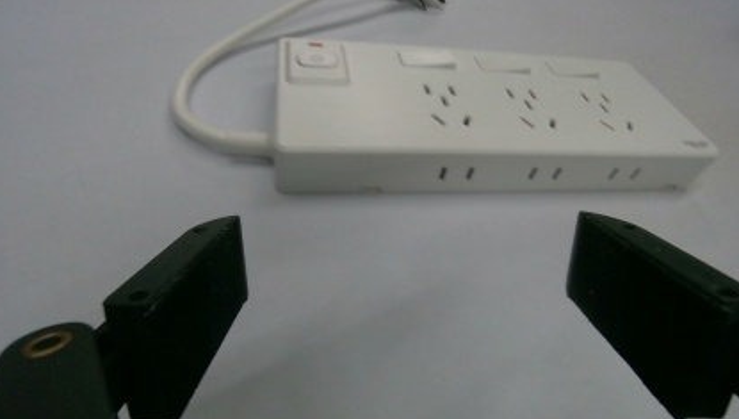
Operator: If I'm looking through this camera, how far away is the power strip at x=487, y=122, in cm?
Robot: 17.6 cm.
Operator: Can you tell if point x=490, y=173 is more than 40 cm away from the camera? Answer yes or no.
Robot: No.
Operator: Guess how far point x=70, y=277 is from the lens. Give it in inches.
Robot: 5.1 in.
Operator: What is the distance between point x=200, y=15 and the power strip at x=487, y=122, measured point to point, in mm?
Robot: 201 mm.
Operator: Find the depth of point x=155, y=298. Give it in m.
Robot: 0.063 m.
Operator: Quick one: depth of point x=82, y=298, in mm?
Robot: 125 mm.
